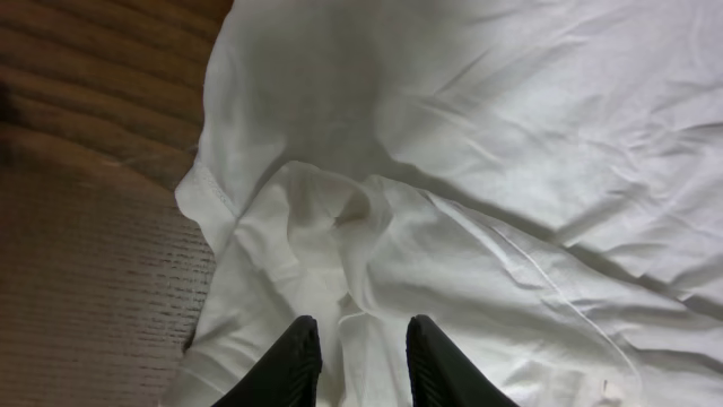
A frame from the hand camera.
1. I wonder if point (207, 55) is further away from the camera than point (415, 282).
Nope
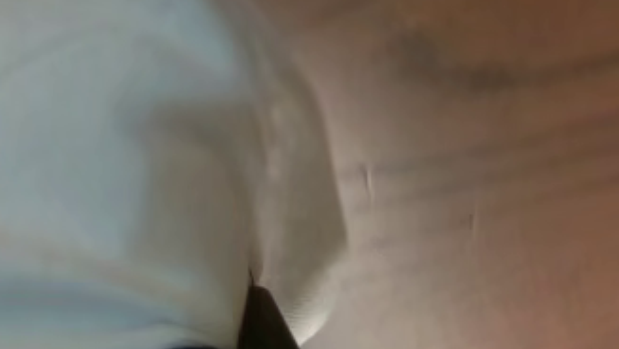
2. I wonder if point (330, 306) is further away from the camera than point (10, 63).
Yep
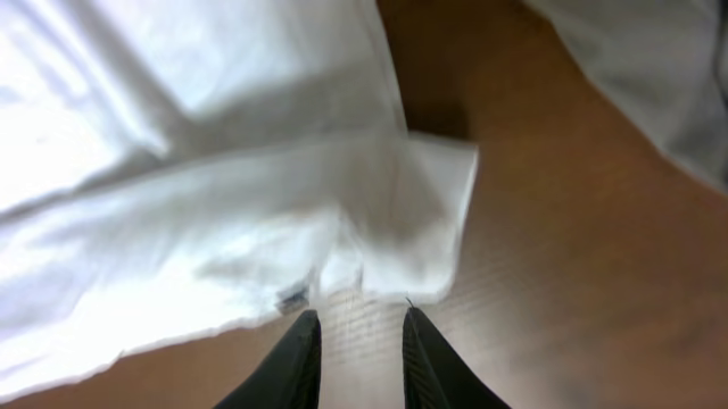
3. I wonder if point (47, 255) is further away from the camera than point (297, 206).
Yep
